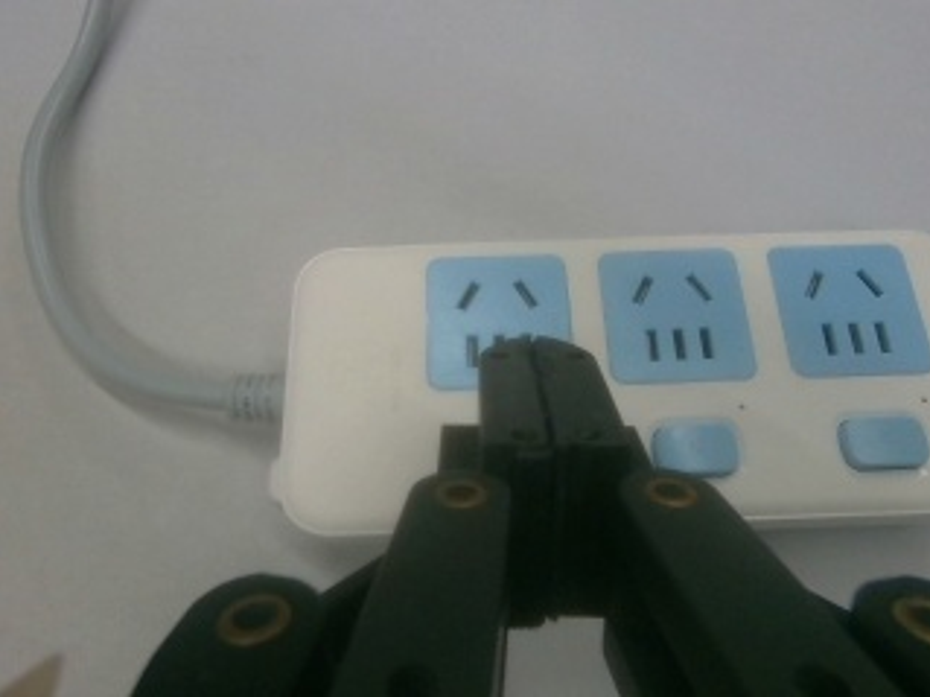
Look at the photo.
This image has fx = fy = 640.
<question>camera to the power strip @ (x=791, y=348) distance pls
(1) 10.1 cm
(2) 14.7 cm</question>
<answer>(2)</answer>
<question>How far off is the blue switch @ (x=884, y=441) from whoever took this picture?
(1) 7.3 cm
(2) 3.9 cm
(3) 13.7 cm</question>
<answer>(3)</answer>
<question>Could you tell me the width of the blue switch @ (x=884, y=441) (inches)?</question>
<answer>0.4 in</answer>
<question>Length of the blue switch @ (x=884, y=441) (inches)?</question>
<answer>0.7 in</answer>
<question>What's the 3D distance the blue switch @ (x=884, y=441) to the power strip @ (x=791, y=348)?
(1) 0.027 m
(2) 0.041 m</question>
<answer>(1)</answer>
